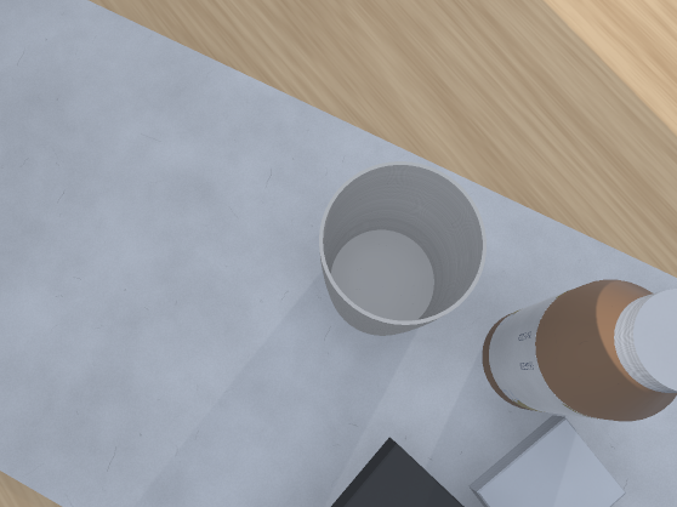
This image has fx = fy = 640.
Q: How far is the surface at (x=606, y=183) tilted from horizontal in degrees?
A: 0
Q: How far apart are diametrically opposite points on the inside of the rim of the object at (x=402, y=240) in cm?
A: 6.0
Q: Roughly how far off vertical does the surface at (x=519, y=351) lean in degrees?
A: 0
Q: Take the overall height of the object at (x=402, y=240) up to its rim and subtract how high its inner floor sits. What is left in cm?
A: 9.6
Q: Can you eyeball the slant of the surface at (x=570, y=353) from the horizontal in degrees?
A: 68
